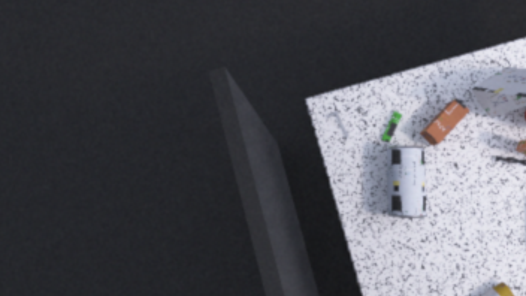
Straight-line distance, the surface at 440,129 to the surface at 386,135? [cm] ~9.6 cm.
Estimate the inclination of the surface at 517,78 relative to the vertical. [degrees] ~18°.
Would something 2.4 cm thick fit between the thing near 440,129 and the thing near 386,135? Yes.
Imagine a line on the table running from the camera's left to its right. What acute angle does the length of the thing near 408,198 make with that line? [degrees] ~88°.
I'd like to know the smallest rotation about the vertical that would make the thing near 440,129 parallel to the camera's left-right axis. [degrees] ~45°.
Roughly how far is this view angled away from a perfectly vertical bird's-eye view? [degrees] ~7°.
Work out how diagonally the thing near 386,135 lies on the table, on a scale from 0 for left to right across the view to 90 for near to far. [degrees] ~63°.
